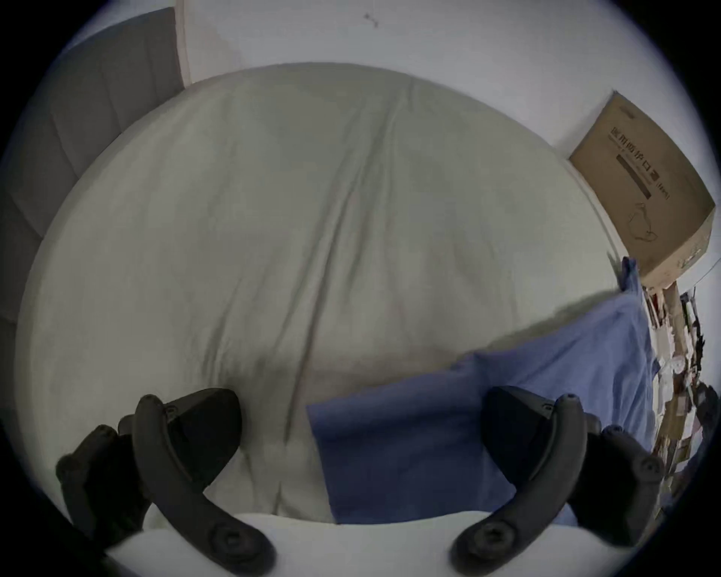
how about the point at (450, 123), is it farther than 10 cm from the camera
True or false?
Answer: true
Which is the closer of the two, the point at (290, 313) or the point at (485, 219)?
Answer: the point at (290, 313)
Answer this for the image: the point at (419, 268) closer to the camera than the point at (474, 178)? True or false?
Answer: true
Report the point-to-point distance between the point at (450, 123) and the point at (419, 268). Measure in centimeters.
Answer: approx. 24.4 cm
